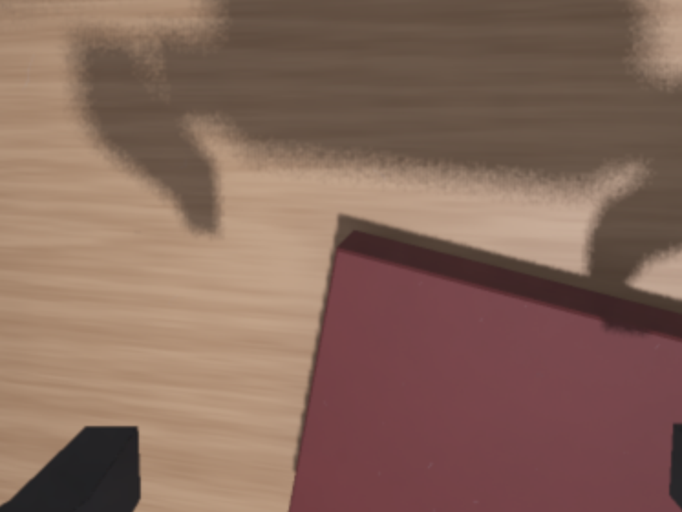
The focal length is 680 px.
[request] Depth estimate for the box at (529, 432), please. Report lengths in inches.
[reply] 7.5
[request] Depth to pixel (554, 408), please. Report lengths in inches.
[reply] 7.3
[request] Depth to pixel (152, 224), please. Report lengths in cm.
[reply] 22.9
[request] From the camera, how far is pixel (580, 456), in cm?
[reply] 18.8
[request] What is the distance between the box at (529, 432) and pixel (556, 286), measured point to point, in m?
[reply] 0.041
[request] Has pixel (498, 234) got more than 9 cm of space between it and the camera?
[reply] yes
